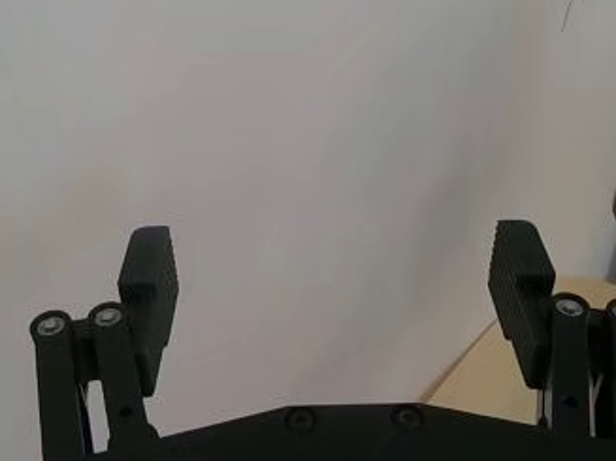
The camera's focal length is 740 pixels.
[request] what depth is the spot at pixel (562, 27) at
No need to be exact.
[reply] 49 centimeters
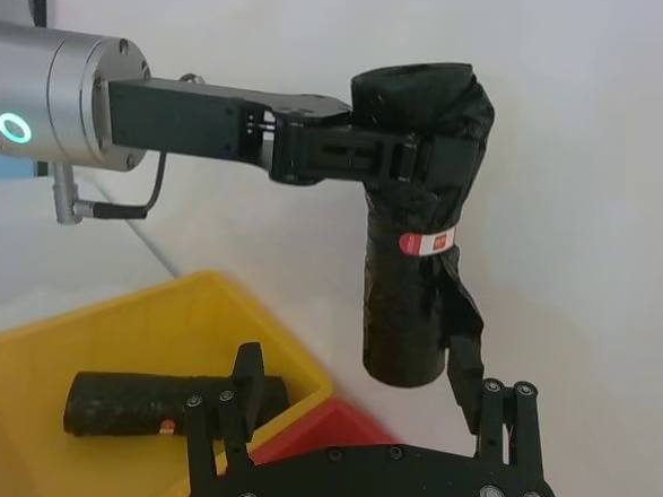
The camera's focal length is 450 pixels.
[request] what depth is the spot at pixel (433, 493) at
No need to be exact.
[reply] 10 centimeters
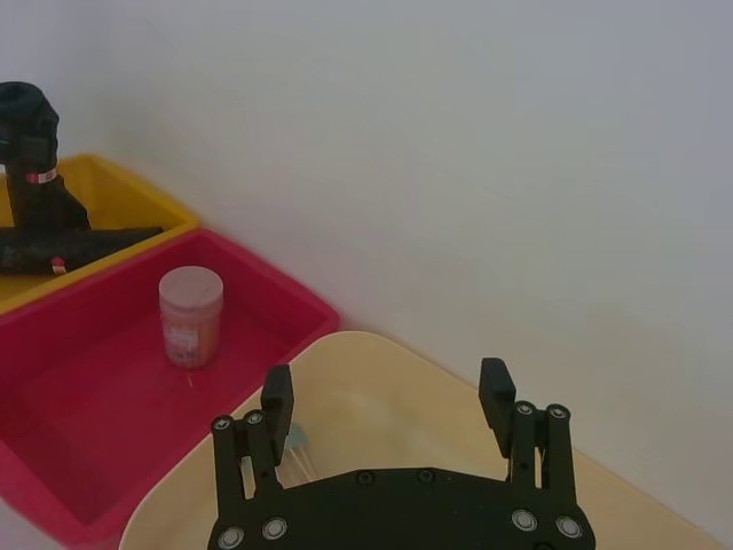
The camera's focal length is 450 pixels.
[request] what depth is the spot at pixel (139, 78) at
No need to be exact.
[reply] 44 centimeters
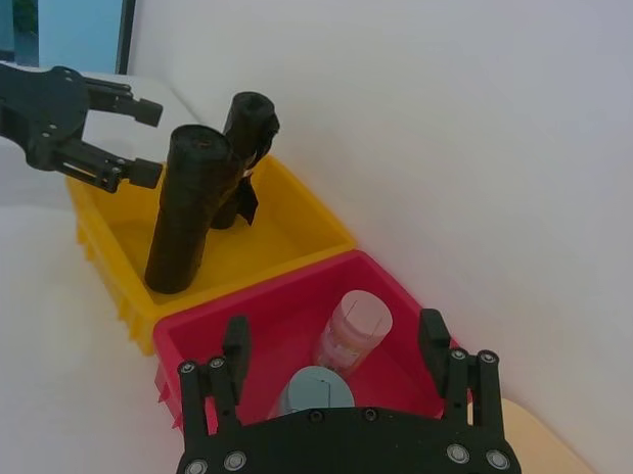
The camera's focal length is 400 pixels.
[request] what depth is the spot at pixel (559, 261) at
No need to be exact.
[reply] 32 centimeters
